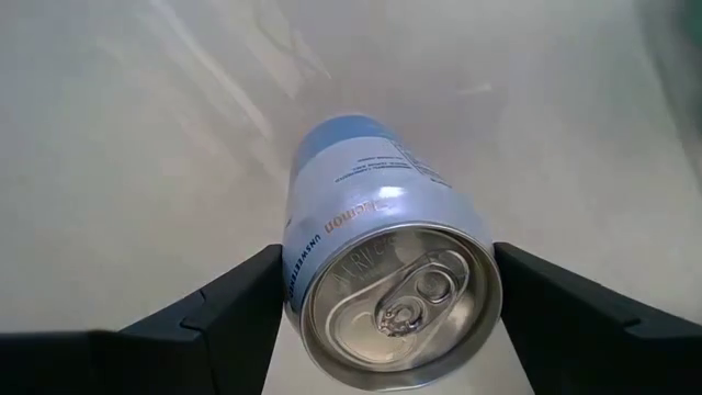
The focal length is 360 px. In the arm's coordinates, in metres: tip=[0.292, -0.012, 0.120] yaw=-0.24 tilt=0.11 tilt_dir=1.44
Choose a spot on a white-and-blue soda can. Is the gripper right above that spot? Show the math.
White-and-blue soda can: pixel (393, 286)
Where the gripper would land: (391, 258)
Offset right in the picture ≈ -0.001 m
Offset up in the picture ≈ 0.001 m
Picture right, in the arm's axes = (cos(yaw), sin(yaw)) = (cos(-0.24), sin(-0.24)) = (0.971, -0.238)
Picture up, in the arm's axes = (-sin(yaw), cos(yaw)) = (0.238, 0.971)
Move = offset right × picture right + offset up × picture up = -0.001 × (0.971, -0.238) + 0.001 × (0.238, 0.971) = (-0.001, 0.001) m
Goal = tip + move = (0.292, -0.012) + (-0.001, 0.001) = (0.291, -0.011) m
Distance to move = √((-0.001)² + 0.001²) = 0.001 m
Lined up (within 0.02 m)? 0.001 < 0.02, so yes
